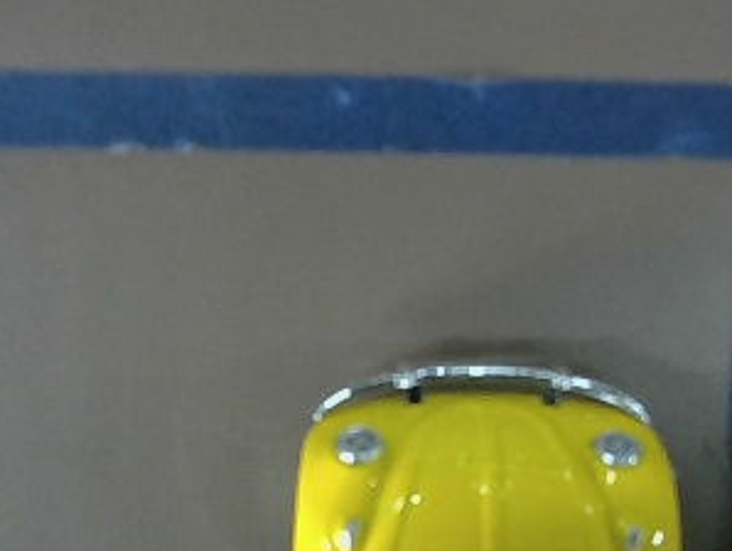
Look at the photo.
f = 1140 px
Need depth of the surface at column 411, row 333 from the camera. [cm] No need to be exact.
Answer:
~15 cm.
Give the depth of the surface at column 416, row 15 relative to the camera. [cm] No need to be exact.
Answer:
~15 cm.
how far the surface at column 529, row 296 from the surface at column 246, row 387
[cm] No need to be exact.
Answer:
~4 cm.
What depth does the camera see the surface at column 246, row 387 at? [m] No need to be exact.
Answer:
~0.15 m.
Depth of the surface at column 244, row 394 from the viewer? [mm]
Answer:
~154 mm.
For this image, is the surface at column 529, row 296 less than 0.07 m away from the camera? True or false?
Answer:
False.
